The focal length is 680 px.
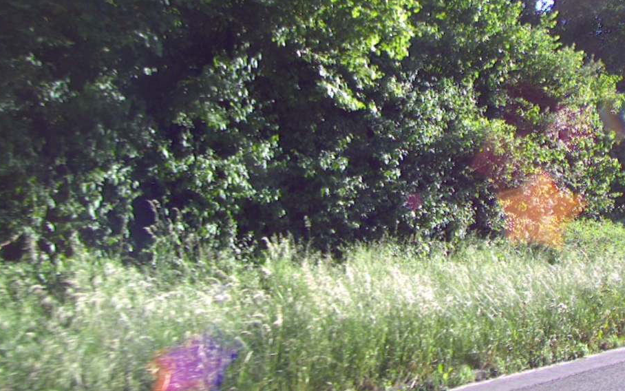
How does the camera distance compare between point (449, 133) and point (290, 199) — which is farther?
point (449, 133)

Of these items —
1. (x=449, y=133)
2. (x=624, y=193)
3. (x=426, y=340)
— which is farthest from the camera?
(x=624, y=193)

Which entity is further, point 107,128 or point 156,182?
point 156,182

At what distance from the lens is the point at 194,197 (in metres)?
9.92

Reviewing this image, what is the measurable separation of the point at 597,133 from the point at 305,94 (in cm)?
1112

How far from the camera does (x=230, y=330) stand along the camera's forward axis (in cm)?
617

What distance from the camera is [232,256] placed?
9.70m

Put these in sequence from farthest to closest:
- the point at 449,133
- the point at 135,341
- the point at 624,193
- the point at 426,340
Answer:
the point at 624,193 → the point at 449,133 → the point at 426,340 → the point at 135,341

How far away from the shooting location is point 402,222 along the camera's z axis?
41.8 ft

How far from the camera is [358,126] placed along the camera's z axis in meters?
12.3

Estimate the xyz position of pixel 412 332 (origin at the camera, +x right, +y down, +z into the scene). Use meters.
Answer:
(1.07, 1.41, 7.21)

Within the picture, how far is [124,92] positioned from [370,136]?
423 cm

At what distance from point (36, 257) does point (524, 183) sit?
1058cm

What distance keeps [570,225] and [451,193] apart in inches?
194

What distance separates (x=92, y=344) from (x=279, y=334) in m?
1.73

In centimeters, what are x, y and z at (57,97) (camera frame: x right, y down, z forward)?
(-376, -138, 1018)

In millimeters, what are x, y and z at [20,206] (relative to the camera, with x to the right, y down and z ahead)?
(-3470, 123, 8146)

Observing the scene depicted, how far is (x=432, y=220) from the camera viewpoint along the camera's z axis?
12.8 m

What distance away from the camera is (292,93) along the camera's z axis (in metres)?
11.6

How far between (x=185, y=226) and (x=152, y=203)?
72cm

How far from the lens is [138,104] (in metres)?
10.8

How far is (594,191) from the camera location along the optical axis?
18.3m

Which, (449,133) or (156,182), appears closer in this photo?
(156,182)
